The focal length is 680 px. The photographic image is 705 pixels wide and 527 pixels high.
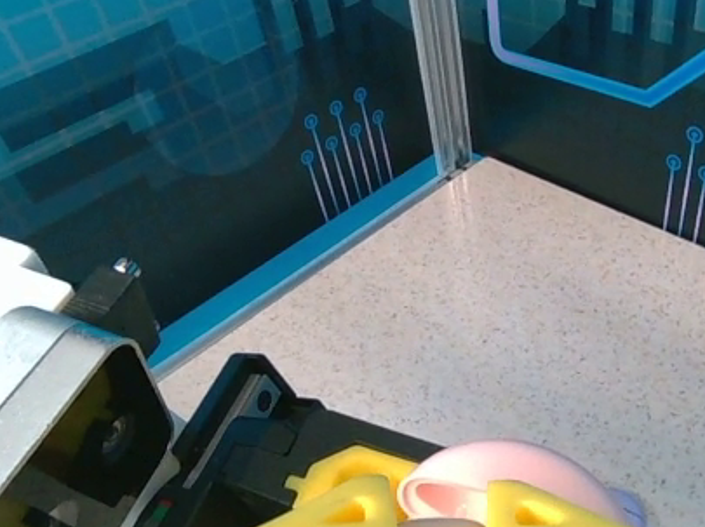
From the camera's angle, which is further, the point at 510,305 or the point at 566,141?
the point at 566,141

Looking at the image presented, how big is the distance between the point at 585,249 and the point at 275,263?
0.36 m

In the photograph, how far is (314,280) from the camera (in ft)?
2.57

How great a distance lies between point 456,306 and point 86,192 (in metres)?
0.38

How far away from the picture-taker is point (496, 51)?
2.615 ft

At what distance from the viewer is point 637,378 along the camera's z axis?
587 mm

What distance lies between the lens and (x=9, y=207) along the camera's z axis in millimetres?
637

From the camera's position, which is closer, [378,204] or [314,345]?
[314,345]

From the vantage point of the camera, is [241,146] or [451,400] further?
[241,146]

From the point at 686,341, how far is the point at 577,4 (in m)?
0.35

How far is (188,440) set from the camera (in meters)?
0.18

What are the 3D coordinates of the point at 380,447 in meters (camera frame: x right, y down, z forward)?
(0.007, 0.044, 0.162)

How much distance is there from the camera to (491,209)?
815 millimetres

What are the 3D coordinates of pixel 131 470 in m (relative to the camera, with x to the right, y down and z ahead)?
(-0.045, 0.042, 0.145)

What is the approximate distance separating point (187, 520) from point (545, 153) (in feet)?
2.43

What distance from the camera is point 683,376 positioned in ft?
1.90

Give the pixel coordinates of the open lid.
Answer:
(516, 470)

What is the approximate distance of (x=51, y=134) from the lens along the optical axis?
63.3 centimetres
